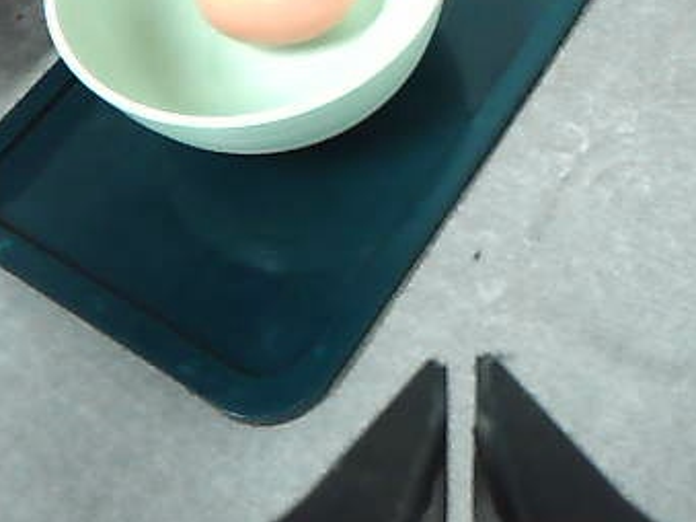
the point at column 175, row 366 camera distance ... 31 cm
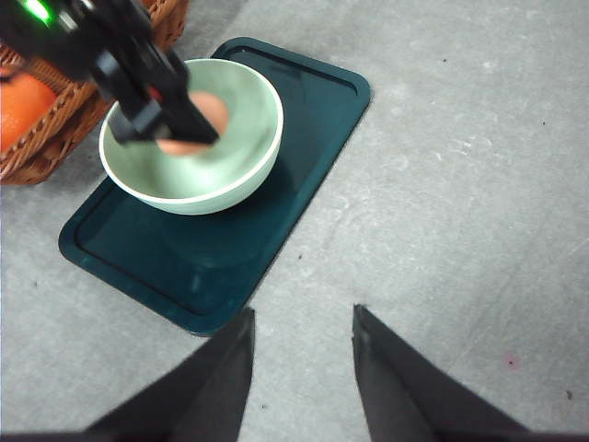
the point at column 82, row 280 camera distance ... 32 cm
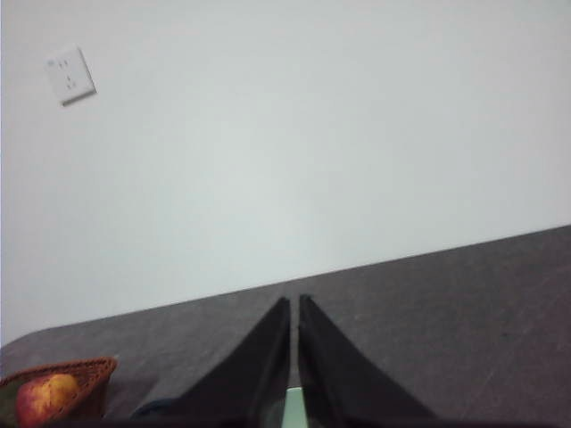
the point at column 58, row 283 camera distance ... 93 cm
